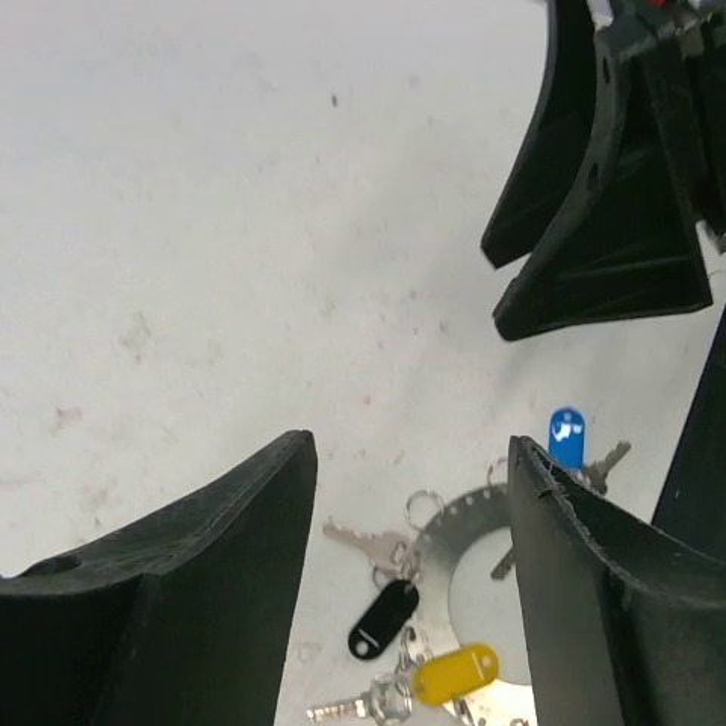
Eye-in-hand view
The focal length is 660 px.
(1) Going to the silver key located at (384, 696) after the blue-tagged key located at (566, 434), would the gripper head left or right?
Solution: Left
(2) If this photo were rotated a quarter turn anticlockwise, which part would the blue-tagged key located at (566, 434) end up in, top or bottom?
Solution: Top
